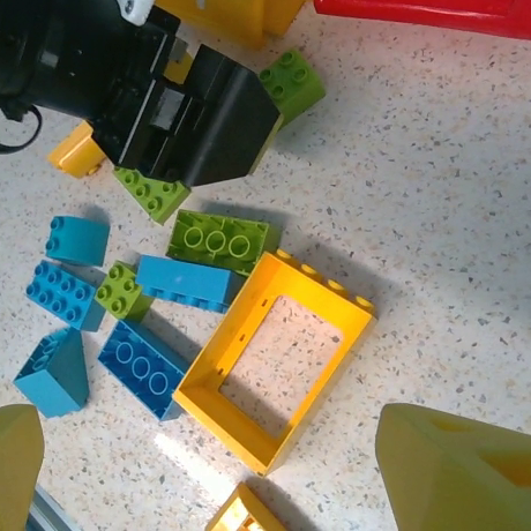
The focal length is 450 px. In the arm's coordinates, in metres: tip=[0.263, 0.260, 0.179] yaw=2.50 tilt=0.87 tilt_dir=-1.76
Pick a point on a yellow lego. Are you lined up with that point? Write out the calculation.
Yellow lego: pixel (277, 276)
Where the gripper would land, going straight down: (357, 408)
Error right in the image ~ -0.033 m
Error up in the image ~ 0.071 m
Image right, in the arm's axes = (cos(yaw), sin(yaw)) = (cos(2.50), sin(2.50)) = (-0.801, 0.598)
Image up, in the arm's axes = (-sin(yaw), cos(yaw)) = (-0.598, -0.801)
Move = error right * image right + error up * image up = -0.033 * (-0.801, 0.598) + 0.071 * (-0.598, -0.801) = (-0.016, -0.077) m
New position = tip + move = (0.263, 0.260) + (-0.016, -0.077) = (0.247, 0.183) m
Length of the move = sqrt((-0.016)**2 + (-0.077)**2) = 0.079 m
Lined up (within 0.02 m)? 0.079 >= 0.02, so no
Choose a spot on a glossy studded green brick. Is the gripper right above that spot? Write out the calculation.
Glossy studded green brick: pixel (293, 85)
Where the gripper would land, going straight down: (357, 408)
Error right in the image ~ -0.014 m
Error up in the image ~ 0.187 m
Image right, in the arm's axes = (cos(yaw), sin(yaw)) = (cos(2.50), sin(2.50)) = (-0.801, 0.598)
Image up, in the arm's axes = (-sin(yaw), cos(yaw)) = (-0.598, -0.801)
Move = error right * image right + error up * image up = -0.014 * (-0.801, 0.598) + 0.187 * (-0.598, -0.801) = (-0.101, -0.158) m
New position = tip + move = (0.263, 0.260) + (-0.101, -0.158) = (0.162, 0.102) m
Length of the move = sqrt((-0.101)**2 + (-0.158)**2) = 0.188 m
Lined up (within 0.02 m)? 0.188 >= 0.02, so no
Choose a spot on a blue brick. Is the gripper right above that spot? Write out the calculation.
Blue brick: pixel (136, 357)
Where the gripper would land, going straight down: (357, 408)
Error right in the image ~ -0.128 m
Error up in the image ~ 0.031 m
Image right, in the arm's axes = (cos(yaw), sin(yaw)) = (cos(2.50), sin(2.50)) = (-0.801, 0.598)
Image up, in the arm's axes = (-sin(yaw), cos(yaw)) = (-0.598, -0.801)
Move = error right * image right + error up * image up = -0.128 * (-0.801, 0.598) + 0.031 * (-0.598, -0.801) = (0.084, -0.101) m
New position = tip + move = (0.263, 0.260) + (0.084, -0.101) = (0.347, 0.159) m
Length of the move = sqrt(0.084**2 + (-0.101)**2) = 0.131 m
Lined up (within 0.02 m)? 0.131 >= 0.02, so no
